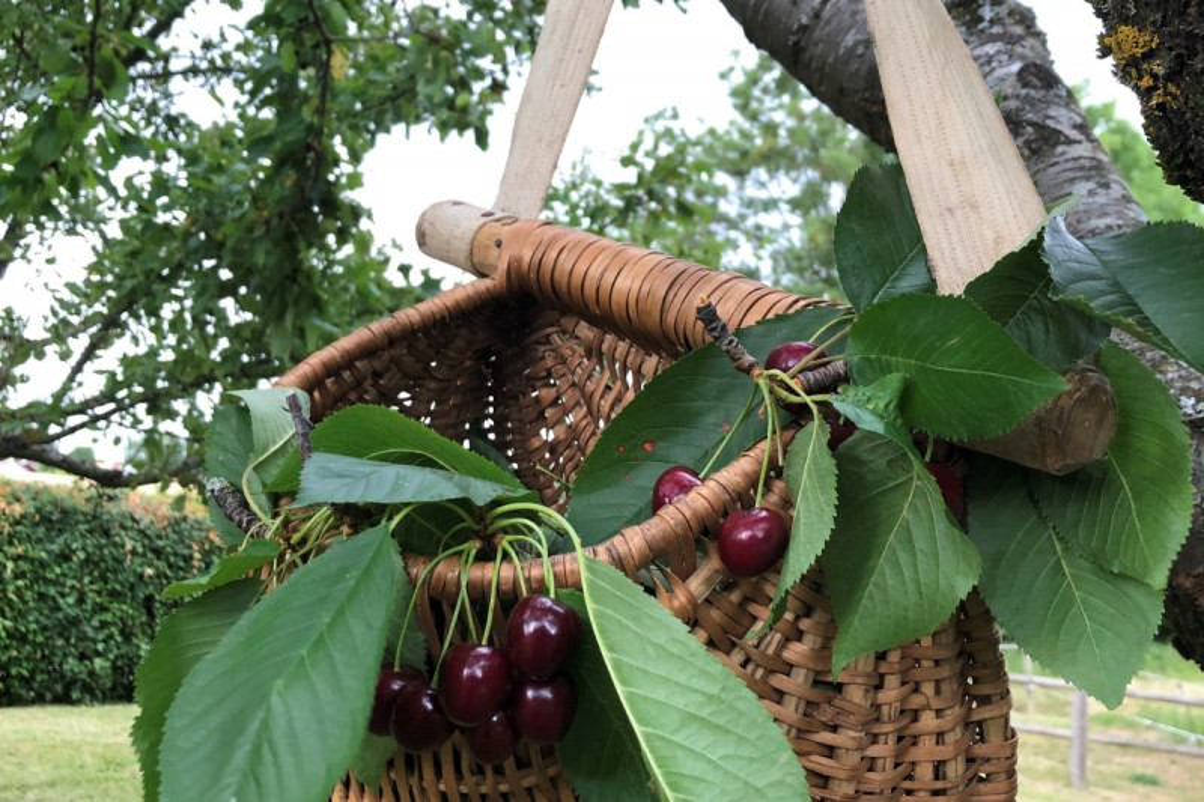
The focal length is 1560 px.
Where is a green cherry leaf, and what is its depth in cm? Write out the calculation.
Position in the image: (1057, 590)
Endpoints: (969, 473), (1129, 677)
Span in the image = sqrt((1129 - 969)**2 + (677 - 473)**2) = 259 px
Physical span ~ 7.6 cm
Depth = focal length * physical span / span in the image = 1560 * 7.6 / 259 = 45.8 cm
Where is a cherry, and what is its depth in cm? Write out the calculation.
Position in the image: (541, 635)
Endpoints: (524, 673), (556, 601)
Span in the image = sqrt((556 - 524)**2 + (673 - 601)**2) = 79 px
Physical span ~ 2.1 cm
Depth = focal length * physical span / span in the image = 1560 * 2.1 / 79 = 41.5 cm
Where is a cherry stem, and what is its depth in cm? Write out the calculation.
Position in the image: (416, 601)
Endpoints: (393, 667), (464, 543)
Span in the image = sqrt((464 - 393)**2 + (667 - 543)**2) = 143 px
Physical span ~ 4.0 cm
Depth = focal length * physical span / span in the image = 1560 * 4.0 / 143 = 43.6 cm
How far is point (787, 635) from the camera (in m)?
0.446
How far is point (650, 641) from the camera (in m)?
0.415
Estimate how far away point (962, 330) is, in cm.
43.1
